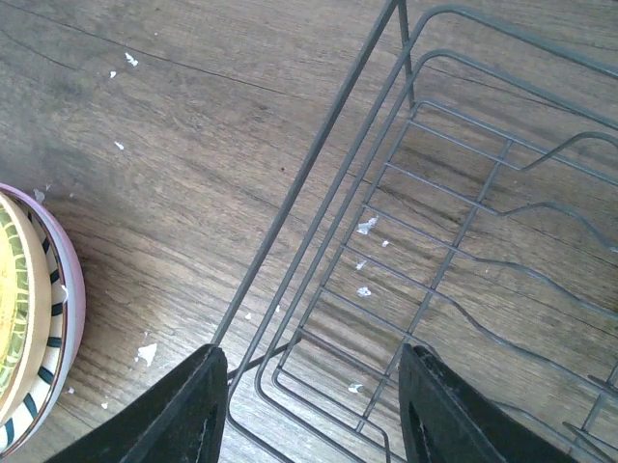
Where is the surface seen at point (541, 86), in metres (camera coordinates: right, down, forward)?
(0.151, -0.094, 0.241)

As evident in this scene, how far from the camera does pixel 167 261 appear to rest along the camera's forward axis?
0.952 ft

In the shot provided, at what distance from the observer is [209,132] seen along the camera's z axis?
28.7cm

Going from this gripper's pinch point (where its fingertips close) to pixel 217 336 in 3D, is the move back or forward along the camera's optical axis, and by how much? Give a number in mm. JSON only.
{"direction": "forward", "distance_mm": 64}

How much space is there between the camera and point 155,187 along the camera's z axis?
29.5 cm

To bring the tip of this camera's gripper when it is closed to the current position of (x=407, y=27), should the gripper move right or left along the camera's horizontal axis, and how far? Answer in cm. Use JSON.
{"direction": "right", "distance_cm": 4.4}

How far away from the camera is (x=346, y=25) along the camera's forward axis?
26.8cm

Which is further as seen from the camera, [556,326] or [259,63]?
[259,63]

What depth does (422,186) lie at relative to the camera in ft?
0.832

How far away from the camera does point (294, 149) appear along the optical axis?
0.895ft

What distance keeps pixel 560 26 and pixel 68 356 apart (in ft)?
1.280

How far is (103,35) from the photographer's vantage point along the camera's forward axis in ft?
1.014

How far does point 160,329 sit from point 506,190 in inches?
10.52

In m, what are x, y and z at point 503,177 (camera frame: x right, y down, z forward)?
(0.128, -0.035, 0.243)

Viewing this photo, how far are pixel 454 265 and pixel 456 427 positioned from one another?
0.661 feet

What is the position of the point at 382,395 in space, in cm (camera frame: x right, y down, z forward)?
(5.1, 11.1, 25.3)

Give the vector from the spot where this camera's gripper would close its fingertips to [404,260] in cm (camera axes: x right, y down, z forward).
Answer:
(6.4, -1.5, 15.9)

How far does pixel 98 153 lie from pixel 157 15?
0.397ft

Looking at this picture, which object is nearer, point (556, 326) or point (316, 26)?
point (556, 326)

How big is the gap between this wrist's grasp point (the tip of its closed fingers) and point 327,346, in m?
0.174

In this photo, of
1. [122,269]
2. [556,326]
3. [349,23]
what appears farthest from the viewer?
[122,269]

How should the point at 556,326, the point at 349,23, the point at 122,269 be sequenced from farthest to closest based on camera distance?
the point at 122,269, the point at 349,23, the point at 556,326

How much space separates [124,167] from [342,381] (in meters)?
0.235

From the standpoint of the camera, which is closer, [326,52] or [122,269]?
[326,52]

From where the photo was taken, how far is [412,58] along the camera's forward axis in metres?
0.258

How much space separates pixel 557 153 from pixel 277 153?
183mm

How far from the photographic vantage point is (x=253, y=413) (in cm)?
27.2
